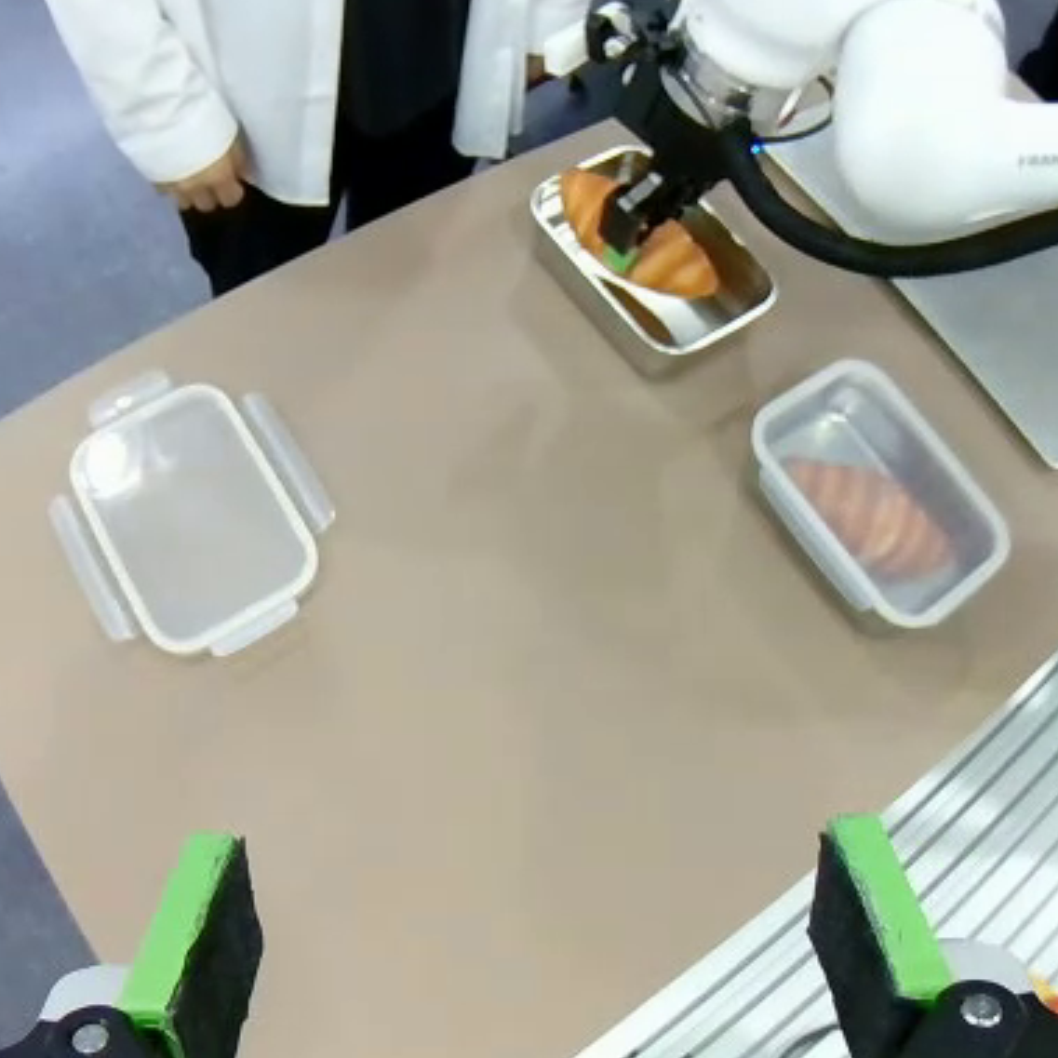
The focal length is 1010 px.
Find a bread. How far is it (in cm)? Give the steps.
Pixel: (875, 515)
Endpoints: (825, 463), (927, 574)
Span in the image = √((927 - 825)² + (574 - 463)²) = 151 px
Physical span ≈ 11.3 cm
Distance from the camera = focal length · physical span / span in the image = 1010 · 11.3 / 151 = 75.6 cm
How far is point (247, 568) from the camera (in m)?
0.670
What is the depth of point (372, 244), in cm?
77.8
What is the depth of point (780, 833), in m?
0.651
